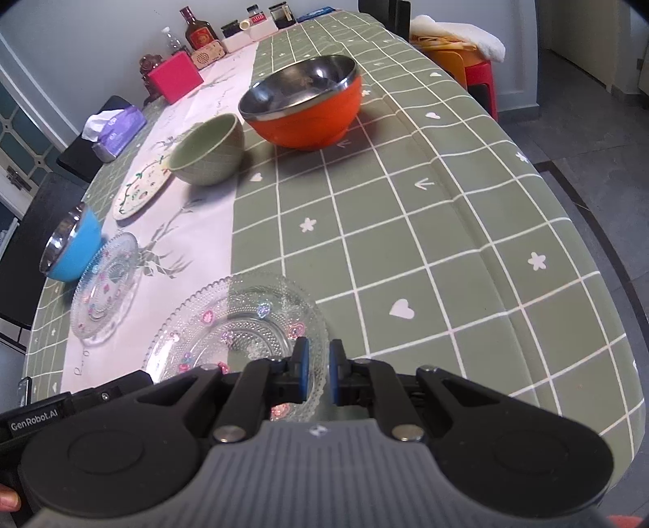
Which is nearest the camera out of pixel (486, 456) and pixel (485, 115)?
Pixel (486, 456)
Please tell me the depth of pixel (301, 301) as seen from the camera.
7.0 in
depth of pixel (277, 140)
10.8 in
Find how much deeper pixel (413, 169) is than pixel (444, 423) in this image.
6.9 in
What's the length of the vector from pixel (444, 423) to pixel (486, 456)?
0.7 in
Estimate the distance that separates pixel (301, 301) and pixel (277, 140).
7.0 in
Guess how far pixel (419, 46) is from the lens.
27.9 in
